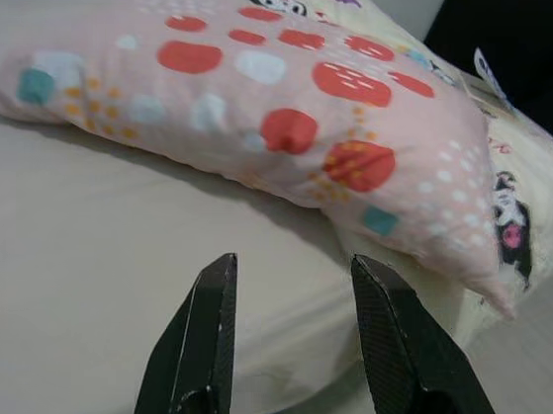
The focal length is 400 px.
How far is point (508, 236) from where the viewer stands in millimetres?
672

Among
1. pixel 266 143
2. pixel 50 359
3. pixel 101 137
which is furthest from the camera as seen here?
pixel 101 137

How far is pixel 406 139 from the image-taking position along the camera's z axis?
45.1cm

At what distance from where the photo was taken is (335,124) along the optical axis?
0.453 metres

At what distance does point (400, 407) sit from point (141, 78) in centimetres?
50.1

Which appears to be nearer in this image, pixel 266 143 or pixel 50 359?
pixel 50 359

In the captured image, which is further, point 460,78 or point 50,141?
point 460,78

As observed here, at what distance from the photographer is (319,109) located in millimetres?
461

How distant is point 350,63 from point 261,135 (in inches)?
6.50

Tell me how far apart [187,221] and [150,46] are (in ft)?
0.762

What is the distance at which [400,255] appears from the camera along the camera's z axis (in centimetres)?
48.5

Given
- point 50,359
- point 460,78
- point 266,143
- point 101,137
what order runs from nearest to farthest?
point 50,359 → point 266,143 → point 101,137 → point 460,78

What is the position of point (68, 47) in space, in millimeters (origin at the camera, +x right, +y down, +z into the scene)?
(-278, -213, 526)

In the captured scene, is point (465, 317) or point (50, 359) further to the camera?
point (465, 317)

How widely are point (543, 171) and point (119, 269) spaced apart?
32.90 inches

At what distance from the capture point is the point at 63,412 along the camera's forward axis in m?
0.350

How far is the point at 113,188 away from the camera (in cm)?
50.8

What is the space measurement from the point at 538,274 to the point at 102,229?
0.761m

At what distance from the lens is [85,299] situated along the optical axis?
413mm

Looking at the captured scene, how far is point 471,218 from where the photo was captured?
1.424 feet

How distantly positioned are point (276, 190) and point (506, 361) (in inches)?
32.50

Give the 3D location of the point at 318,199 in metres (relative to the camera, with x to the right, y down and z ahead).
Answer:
(0.048, -0.009, 0.479)

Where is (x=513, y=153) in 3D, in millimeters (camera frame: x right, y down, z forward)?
(490, -111, 849)
